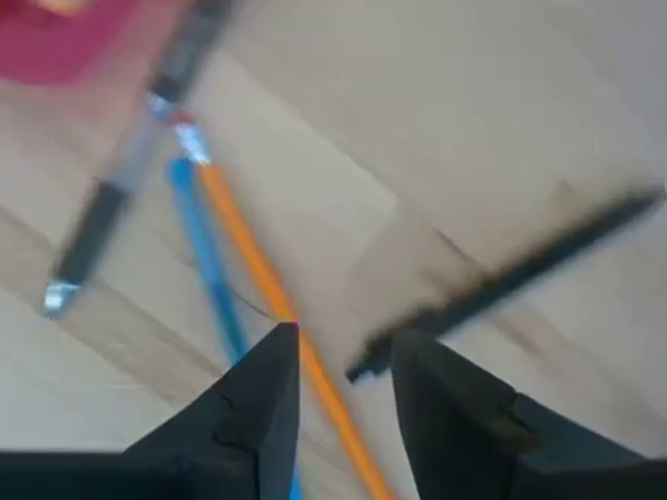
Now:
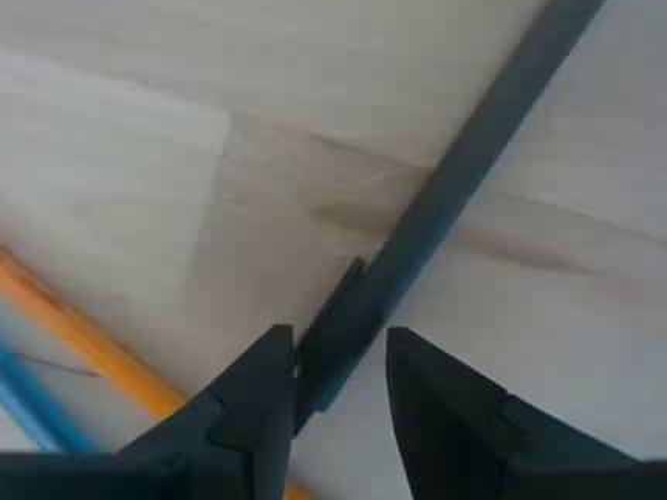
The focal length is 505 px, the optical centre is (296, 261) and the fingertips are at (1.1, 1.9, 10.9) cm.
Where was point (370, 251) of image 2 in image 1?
[439, 303]
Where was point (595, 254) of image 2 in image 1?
[550, 350]
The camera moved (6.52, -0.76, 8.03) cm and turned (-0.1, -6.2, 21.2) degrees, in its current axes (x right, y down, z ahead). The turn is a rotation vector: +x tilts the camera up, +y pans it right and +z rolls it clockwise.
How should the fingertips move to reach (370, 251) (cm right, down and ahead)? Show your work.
In image 1: (439, 303)
Lens distortion: small
With the camera's turn undone = (439, 303) rotated by (0.1, 6.2, -21.2) degrees = (505, 237)
Shift in x = 505 - 370 = 135 px
Pixels from centre = 505 - 296 = 209 px
Depth = (focal length * move right - pixels from centre * move ahead) / shift = (505 * 6.52 - 209 * 8.03) / 135 = (3292.6 - 1678.27) / 135 = 1614.33 / 135 = 12.0 cm
Right of the camera = (x - centre x) * depth / focal length = (370 - 296) * 12.0 / 505 = 1.8 cm
Down from the camera = (y - centre y) * depth / focal length = (251 - 261) * 12.0 / 505 = -0.2 cm
From the fingertips = (right, down, depth) - fingertips = (1.8, -0.2, 12.0) - (1.1, 1.9, 10.9) = (0.7, -2.1, 1.1) cm
Between the fingers? no
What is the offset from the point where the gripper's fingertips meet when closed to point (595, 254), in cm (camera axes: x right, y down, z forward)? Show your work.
In image 1: (550, 350)
Lens distortion: small
With the camera's turn undone = (550, 350) rotated by (0.1, 6.2, -21.2) degrees = (638, 240)
Shift in x = 638 - 595 = 43 px
Pixels from centre = 638 - 296 = 342 px
Depth = (focal length * move right - pixels from centre * move ahead) / shift = (505 * 6.52 - 342 * 8.03) / 43 = (3292.6 - 2746.26) / 43 = 546.34 / 43 = 12.7 cm
Right of the camera = (x - centre x) * depth / focal length = (595 - 296) * 12.7 / 505 = 7.5 cm
Down from the camera = (y - centre y) * depth / focal length = (254 - 261) * 12.7 / 505 = -0.2 cm
From the fingertips = (right, down, depth) - fingertips = (7.5, -0.2, 12.7) - (1.1, 1.9, 10.9) = (6.4, -2.1, 1.8) cm
Between the fingers? no
